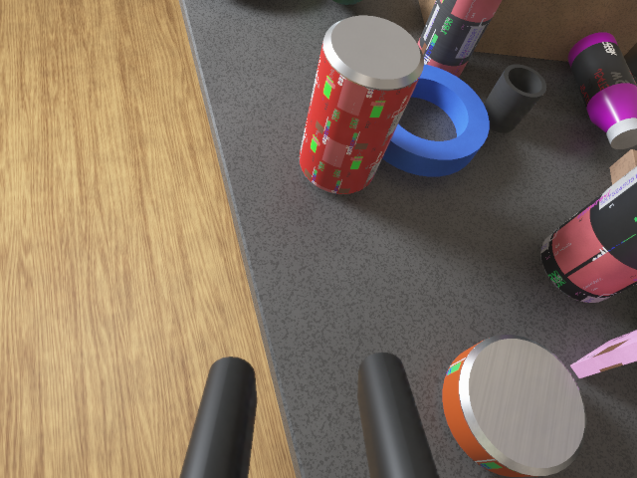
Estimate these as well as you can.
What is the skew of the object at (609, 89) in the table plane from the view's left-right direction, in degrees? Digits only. 90
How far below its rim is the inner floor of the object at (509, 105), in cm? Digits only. 5
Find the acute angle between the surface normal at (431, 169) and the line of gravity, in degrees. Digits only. 90
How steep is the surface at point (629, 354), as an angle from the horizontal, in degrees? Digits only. 90
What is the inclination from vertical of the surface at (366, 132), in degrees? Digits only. 0
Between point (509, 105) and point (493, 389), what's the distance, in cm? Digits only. 26
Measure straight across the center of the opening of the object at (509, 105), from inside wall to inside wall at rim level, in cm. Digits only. 3
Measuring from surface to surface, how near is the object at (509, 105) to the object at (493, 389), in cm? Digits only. 22
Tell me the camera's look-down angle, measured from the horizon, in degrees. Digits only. 60
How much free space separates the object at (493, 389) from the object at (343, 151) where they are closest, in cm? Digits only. 15
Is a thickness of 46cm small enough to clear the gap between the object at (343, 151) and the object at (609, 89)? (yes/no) No.
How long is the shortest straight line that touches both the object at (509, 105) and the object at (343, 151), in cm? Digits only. 13
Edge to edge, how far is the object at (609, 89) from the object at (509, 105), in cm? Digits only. 7
